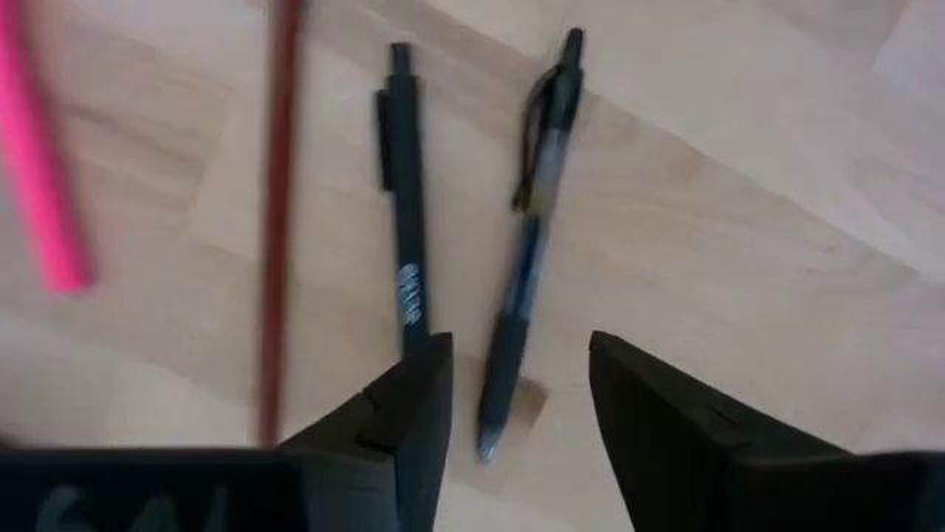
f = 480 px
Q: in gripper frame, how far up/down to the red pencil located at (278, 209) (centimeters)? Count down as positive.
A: -2.1
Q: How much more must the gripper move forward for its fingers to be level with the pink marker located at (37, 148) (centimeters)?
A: 4.4
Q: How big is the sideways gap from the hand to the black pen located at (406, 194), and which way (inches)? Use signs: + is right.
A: -1.2
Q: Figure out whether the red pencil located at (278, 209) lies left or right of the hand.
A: left
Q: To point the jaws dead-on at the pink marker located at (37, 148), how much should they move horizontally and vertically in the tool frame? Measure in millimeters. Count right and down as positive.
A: (-136, -40)
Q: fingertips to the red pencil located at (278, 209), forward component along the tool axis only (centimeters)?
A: 4.6
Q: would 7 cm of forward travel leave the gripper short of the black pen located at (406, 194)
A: nope
